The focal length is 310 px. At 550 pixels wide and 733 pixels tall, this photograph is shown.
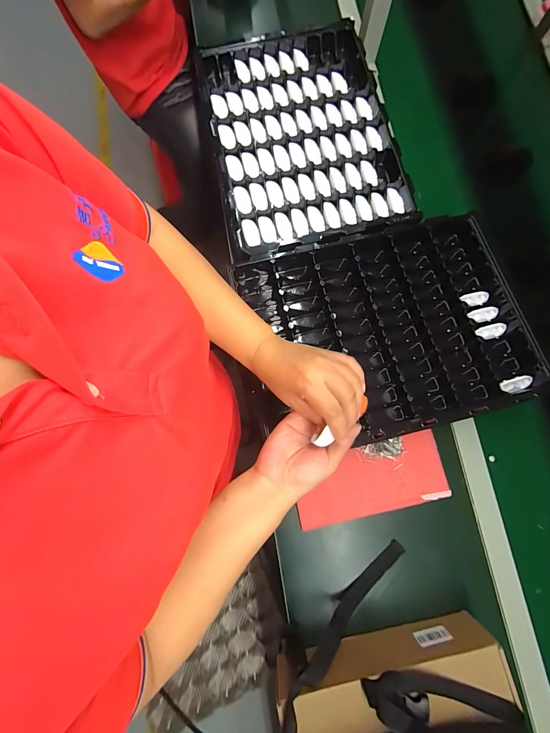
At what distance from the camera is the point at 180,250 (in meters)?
0.35

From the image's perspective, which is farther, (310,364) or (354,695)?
(354,695)

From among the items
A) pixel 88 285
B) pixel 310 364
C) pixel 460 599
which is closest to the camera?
pixel 88 285

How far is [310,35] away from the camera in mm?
637

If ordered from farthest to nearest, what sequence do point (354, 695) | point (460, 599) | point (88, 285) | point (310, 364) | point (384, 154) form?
point (384, 154)
point (460, 599)
point (354, 695)
point (310, 364)
point (88, 285)

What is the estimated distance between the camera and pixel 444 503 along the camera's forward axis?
532 mm

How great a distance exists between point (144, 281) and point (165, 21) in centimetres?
110.2

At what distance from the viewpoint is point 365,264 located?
0.56m

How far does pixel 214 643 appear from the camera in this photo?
1.02 metres

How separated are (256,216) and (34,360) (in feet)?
1.68

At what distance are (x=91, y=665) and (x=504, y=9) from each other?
4.420ft

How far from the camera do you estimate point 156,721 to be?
0.97m

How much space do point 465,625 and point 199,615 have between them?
444mm

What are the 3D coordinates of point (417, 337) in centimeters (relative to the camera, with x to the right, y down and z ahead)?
(23.7, -4.7, 51.1)

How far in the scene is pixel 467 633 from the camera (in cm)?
45.9

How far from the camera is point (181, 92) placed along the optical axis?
891 mm

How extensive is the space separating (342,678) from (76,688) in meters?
0.44

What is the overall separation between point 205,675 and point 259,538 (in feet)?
3.57

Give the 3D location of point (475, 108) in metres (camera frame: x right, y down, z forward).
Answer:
(0.489, -0.628, 0.750)

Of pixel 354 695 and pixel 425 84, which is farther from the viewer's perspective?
pixel 425 84

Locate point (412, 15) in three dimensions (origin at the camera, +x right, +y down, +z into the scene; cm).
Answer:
(37.0, -94.4, 82.7)

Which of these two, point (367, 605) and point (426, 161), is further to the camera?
point (426, 161)

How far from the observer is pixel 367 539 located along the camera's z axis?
1.717ft
